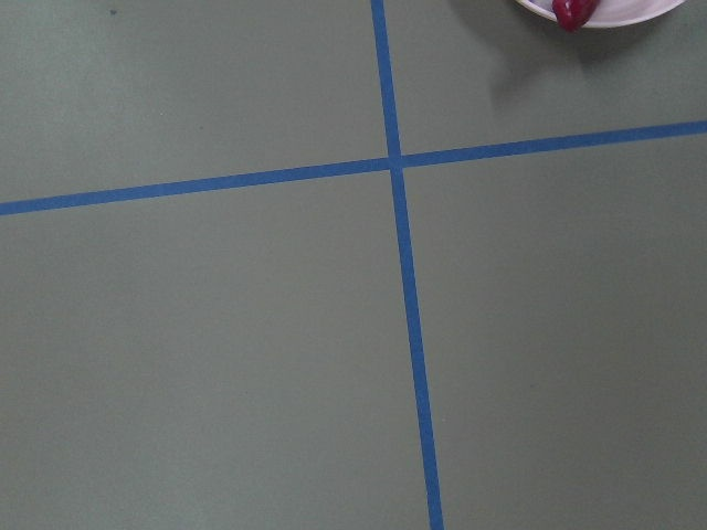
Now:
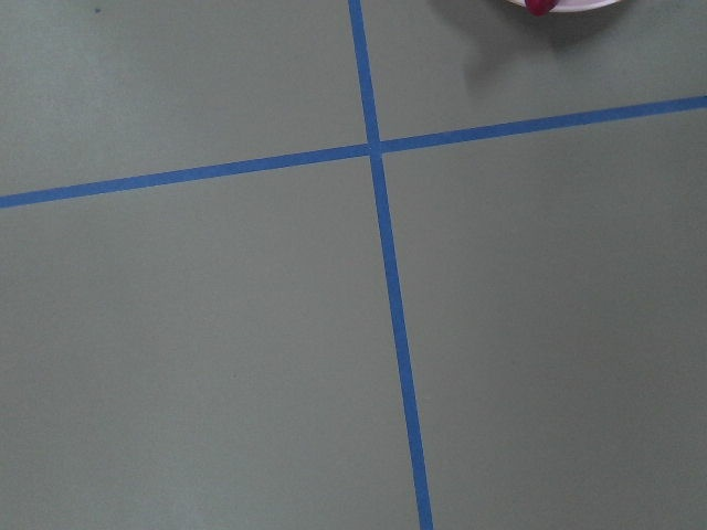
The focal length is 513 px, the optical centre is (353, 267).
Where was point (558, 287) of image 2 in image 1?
[580, 310]
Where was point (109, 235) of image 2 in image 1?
[121, 245]
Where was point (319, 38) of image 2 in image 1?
[341, 47]
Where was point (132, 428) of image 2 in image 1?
[140, 443]
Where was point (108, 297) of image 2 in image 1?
[119, 308]
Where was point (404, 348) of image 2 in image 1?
[421, 368]
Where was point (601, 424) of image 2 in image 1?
[620, 451]
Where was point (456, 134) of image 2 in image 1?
[480, 150]
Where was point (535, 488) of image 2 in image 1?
[551, 514]
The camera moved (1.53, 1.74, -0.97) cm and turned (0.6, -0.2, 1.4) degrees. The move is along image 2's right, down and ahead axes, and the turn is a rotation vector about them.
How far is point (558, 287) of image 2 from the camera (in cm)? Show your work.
In image 1: (580, 310)
Lens distortion: small
Corrected for the turn = (580, 310) rotated by (-0.6, 0.2, -1.4) degrees = (583, 310)
Parallax in x = 583 - 558 = 25 px
Pixels from centre = 583 - 353 = 230 px
Depth = (focal length * move right - pixels from centre * move ahead) / parallax = (513 * 1.53 - 230 * (-0.97)) / 25 = (784.89 - (-223.1)) / 25 = 1007.99 / 25 = 40.3 cm
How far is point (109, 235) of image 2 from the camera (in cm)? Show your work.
In image 1: (121, 245)
Lens distortion: small
Corrected for the turn = (121, 245) rotated by (-0.6, 0.2, -1.4) degrees = (123, 256)
Parallax in y = 256 - 235 = 21 px
Pixels from centre = 256 - 267 = -11 px
Depth = (focal length * move down - pixels from centre * move ahead) / parallax = (513 * 1.74 - (-11) * (-0.97)) / 21 = (892.62 - 10.67) / 21 = 881.95 / 21 = 42.0 cm
